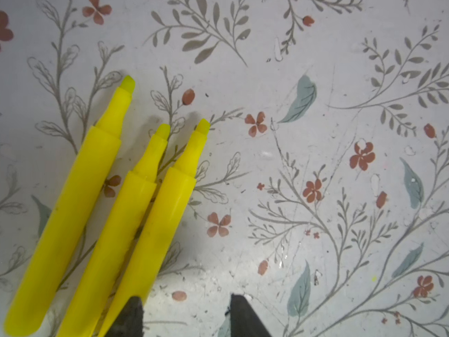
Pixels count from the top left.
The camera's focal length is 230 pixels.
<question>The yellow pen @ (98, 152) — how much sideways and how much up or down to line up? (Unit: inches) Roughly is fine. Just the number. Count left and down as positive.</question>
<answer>(+2, -2)</answer>
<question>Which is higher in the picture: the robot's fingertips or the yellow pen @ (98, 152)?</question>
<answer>the yellow pen @ (98, 152)</answer>
